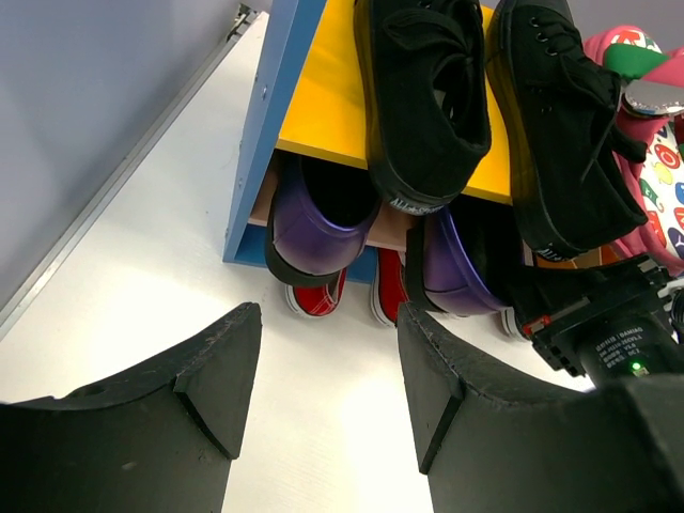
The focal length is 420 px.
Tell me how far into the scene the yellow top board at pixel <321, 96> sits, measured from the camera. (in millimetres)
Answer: 288 millimetres
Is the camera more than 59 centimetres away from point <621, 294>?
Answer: No
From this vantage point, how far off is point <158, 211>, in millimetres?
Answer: 499 millimetres
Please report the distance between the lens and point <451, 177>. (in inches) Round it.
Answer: 10 inches
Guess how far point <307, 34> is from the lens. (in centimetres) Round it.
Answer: 19 centimetres
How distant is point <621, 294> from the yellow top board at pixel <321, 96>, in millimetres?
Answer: 239 millimetres
